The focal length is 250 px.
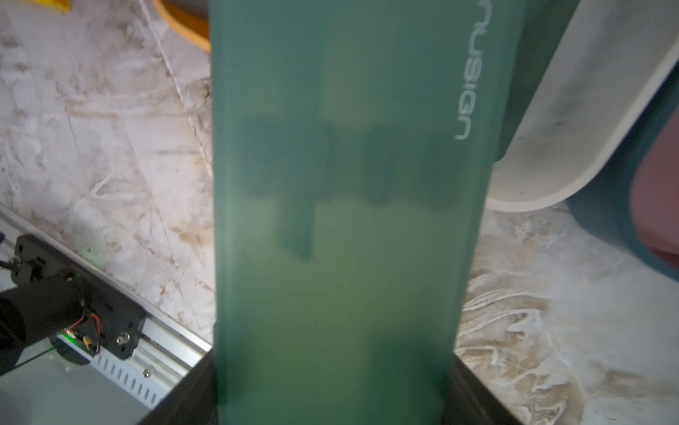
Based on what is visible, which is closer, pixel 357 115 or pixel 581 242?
pixel 357 115

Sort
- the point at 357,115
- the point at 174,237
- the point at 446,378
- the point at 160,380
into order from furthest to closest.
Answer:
the point at 160,380
the point at 174,237
the point at 446,378
the point at 357,115

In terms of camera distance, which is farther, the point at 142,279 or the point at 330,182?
the point at 142,279

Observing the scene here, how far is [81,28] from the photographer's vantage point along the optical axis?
26.9 cm

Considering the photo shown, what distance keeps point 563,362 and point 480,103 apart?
0.910 ft

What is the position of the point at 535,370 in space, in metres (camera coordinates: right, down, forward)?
(0.178, 0.133, 0.230)

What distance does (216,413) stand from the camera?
8.0 cm

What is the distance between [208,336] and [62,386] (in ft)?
0.815

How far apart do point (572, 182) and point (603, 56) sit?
4.06 inches

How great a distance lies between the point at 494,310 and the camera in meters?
0.229

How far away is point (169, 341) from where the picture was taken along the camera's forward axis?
29.7 centimetres

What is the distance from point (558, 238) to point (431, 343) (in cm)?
20.9

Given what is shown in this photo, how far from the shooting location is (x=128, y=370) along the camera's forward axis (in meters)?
0.307

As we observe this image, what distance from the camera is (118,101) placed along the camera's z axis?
0.890 ft

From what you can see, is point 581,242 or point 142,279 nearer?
point 581,242

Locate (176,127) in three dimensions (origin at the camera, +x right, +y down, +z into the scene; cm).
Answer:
(-18.0, -8.7, 26.2)

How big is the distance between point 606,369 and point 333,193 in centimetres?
31.0

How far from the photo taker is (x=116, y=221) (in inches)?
11.46

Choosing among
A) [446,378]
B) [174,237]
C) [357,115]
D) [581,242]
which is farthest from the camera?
[174,237]

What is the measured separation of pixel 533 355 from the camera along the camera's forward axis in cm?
22.9

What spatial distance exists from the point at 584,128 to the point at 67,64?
0.508m

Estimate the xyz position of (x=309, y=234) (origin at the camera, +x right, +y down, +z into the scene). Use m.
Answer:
(-0.008, 0.005, 0.063)

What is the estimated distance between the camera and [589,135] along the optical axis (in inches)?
6.26
